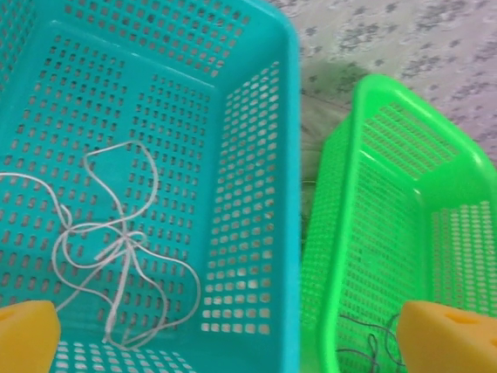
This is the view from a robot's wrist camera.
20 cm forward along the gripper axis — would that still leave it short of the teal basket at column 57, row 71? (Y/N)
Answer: Y
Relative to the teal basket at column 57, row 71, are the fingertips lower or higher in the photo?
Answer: lower
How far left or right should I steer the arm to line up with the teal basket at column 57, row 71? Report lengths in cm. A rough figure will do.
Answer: left by 16 cm
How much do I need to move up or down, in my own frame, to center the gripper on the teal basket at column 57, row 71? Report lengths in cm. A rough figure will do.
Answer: up by 4 cm
